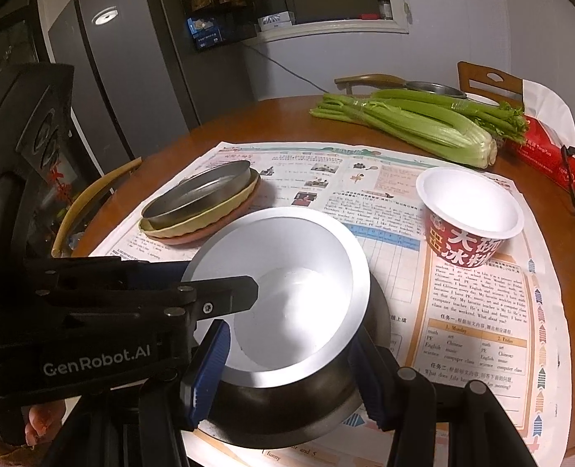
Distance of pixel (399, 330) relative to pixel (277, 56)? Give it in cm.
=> around 153.0 cm
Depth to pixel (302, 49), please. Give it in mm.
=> around 1152 mm
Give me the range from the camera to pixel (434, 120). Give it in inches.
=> around 13.0 in
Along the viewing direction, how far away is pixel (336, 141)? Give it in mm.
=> around 413 mm
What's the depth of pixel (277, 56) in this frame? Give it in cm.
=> around 121.3 cm
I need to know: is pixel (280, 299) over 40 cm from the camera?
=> no
